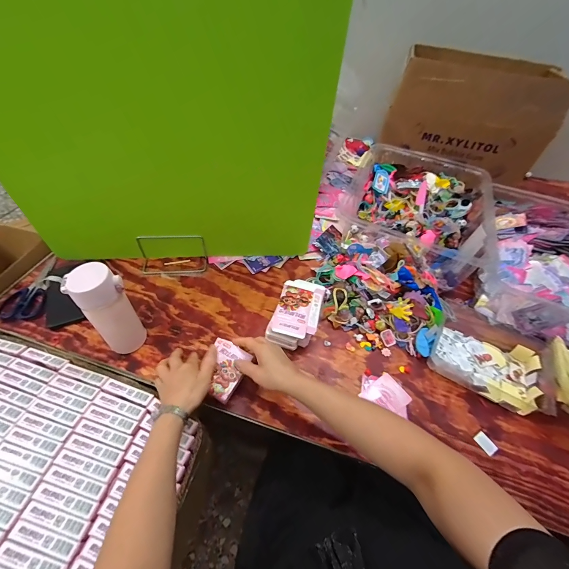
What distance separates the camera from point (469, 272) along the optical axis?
0.738 metres

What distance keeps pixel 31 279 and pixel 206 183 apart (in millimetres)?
451

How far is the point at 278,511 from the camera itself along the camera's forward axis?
452 mm

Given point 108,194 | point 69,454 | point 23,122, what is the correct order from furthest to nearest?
point 108,194
point 23,122
point 69,454

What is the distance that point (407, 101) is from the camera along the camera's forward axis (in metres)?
0.922

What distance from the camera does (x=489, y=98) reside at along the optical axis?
815mm

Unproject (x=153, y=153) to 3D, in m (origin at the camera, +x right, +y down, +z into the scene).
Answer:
(-0.274, -0.274, 0.600)

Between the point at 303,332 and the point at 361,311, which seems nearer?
the point at 303,332

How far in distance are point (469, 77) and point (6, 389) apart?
4.206 feet

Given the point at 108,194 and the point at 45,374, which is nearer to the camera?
the point at 45,374

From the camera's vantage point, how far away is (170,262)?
2.323 ft

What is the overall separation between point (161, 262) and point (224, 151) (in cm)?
30.4

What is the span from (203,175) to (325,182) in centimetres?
46.3

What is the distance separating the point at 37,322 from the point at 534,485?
3.106 ft

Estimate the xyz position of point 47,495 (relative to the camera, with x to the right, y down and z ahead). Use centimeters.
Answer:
(-33.0, 29.4, 39.2)

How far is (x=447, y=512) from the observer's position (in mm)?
288

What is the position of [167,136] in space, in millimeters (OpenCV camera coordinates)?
(-241, -303, 590)

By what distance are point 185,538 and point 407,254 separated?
3.303ft

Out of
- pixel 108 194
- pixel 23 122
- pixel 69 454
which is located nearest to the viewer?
pixel 69 454

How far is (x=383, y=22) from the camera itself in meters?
1.127

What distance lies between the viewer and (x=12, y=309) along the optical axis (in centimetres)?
58.5

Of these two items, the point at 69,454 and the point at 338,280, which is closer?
the point at 69,454

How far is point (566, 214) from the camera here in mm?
759
